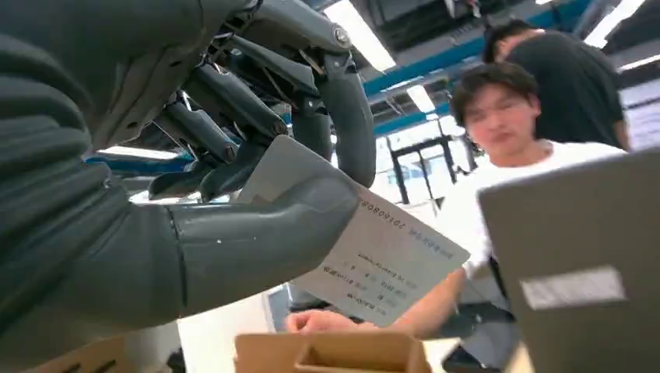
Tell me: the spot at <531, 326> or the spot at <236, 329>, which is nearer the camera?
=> The spot at <531, 326>
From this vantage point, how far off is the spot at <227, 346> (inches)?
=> ~21.2 in
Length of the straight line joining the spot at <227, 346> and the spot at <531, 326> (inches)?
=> ~17.3 in
